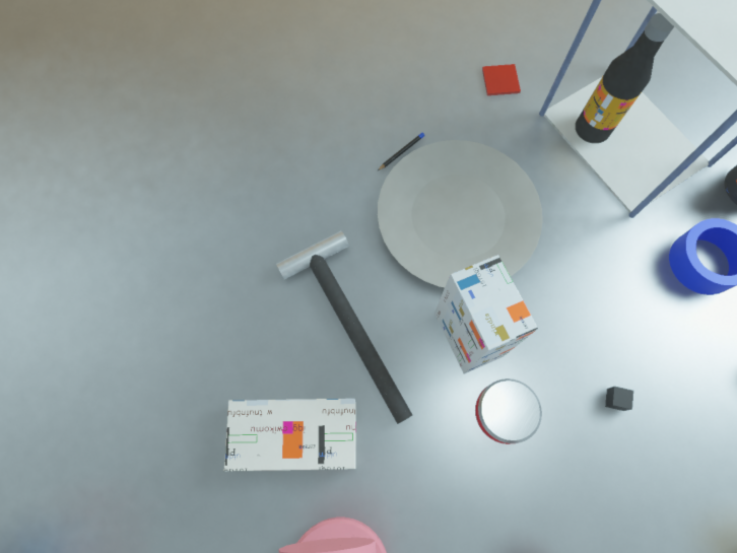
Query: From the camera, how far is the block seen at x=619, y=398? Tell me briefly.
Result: Roughly 74cm from the viewpoint.
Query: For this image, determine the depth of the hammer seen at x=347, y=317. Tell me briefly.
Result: Roughly 78cm.
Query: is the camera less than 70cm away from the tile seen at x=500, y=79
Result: nope
